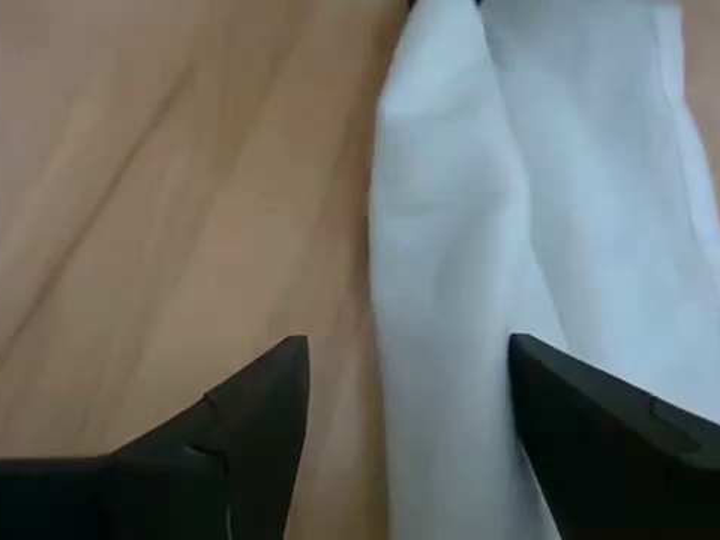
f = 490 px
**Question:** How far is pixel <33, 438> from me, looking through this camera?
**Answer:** It's about 10 cm away.

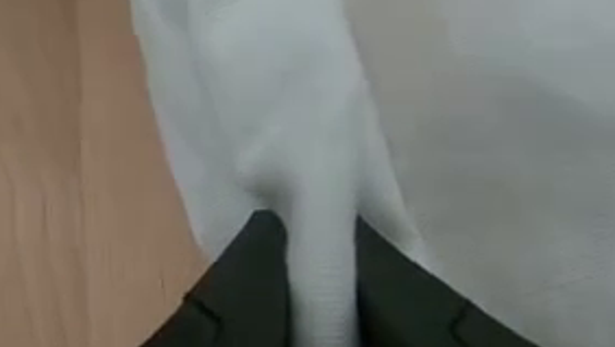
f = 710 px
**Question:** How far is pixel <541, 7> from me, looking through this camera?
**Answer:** It's about 11 cm away.

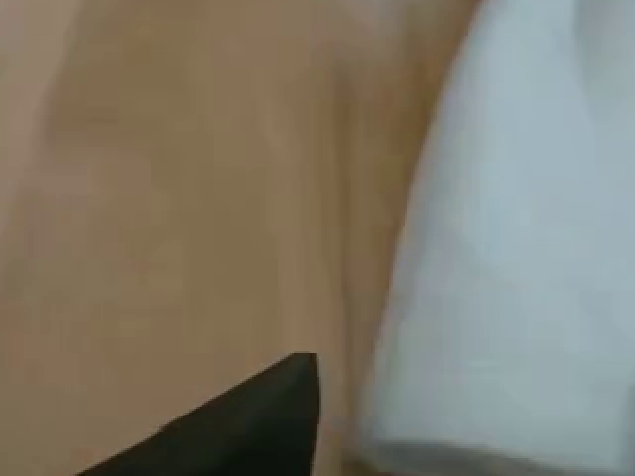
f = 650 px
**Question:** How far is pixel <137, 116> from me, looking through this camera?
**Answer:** It's about 17 cm away.

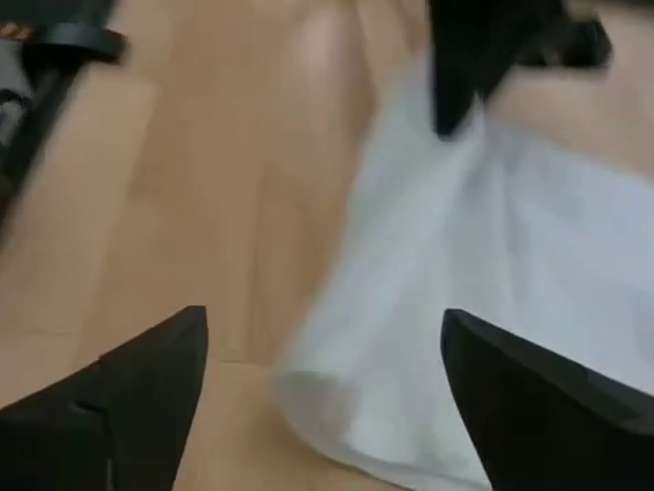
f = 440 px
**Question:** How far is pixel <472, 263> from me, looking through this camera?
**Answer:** It's about 23 cm away.

